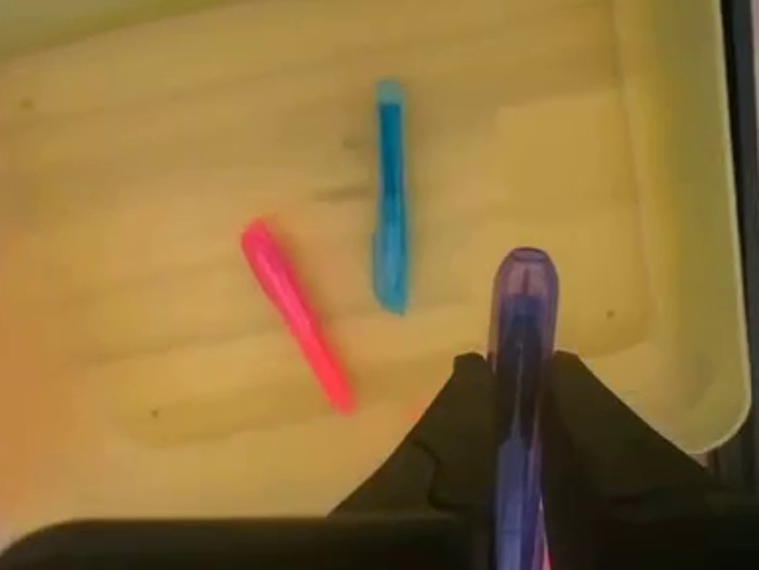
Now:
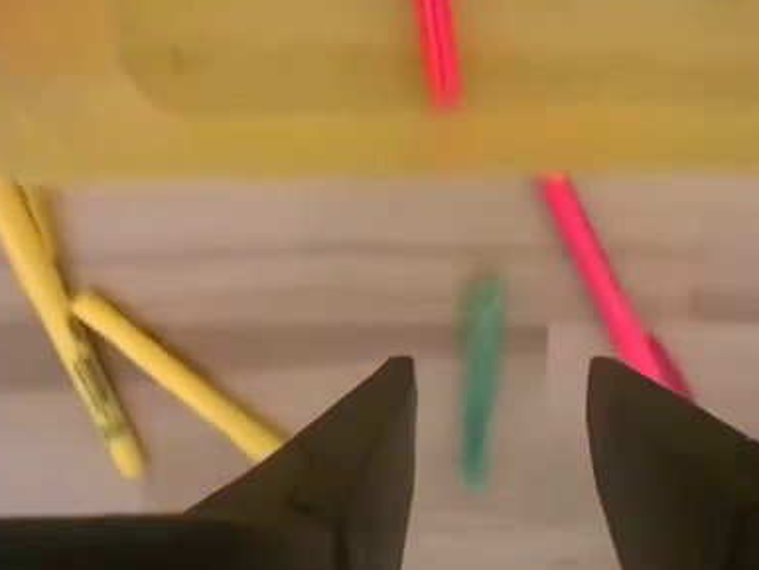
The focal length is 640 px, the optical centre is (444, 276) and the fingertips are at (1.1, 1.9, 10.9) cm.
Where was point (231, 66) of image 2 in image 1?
[193, 412]
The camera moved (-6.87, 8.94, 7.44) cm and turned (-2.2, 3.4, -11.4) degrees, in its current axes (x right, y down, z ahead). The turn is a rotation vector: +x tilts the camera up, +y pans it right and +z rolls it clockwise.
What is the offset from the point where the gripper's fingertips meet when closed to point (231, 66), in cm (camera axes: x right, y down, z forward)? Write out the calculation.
Match in image 1: (193, 412)
Lens distortion: small
Without the rotation = (193, 412) rotated by (2.2, -3.4, 11.4) degrees = (130, 333)
Shift in y = 333 - 66 = 267 px
Pixels from centre = 333 - 276 = 57 px
Depth = (focal length · move down - pixels from centre · move ahead) / shift = (640 · 8.94 - 57 · 7.44) / 267 = (5721.6 - 424.08) / 267 = 5297.52 / 267 = 19.8 cm
Right of the camera = (x - centre x) · depth / focal length = (231 - 444) · 19.8 / 640 = -6.6 cm
Down from the camera = (y - centre y) · depth / focal length = (66 - 276) · 19.8 / 640 = -6.5 cm
Offset = (right, down, depth) - fingertips = (-6.6, -6.5, 19.8) - (1.1, 1.9, 10.9) = (-7.7, -8.4, 8.9) cm
Is that point where the fingertips would close? no
